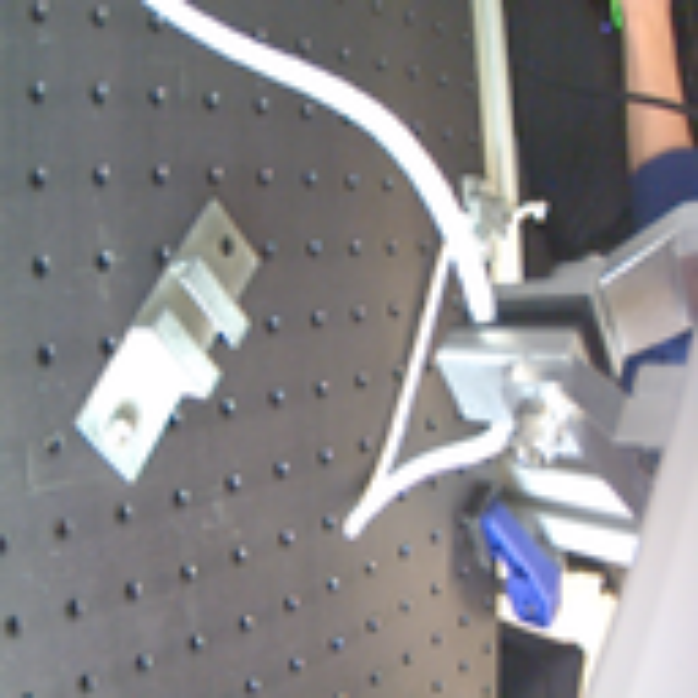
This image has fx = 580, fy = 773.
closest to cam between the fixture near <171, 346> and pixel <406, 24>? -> the fixture near <171, 346>
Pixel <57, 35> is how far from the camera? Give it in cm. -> 19.0 cm
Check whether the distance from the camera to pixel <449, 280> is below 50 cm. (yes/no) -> yes
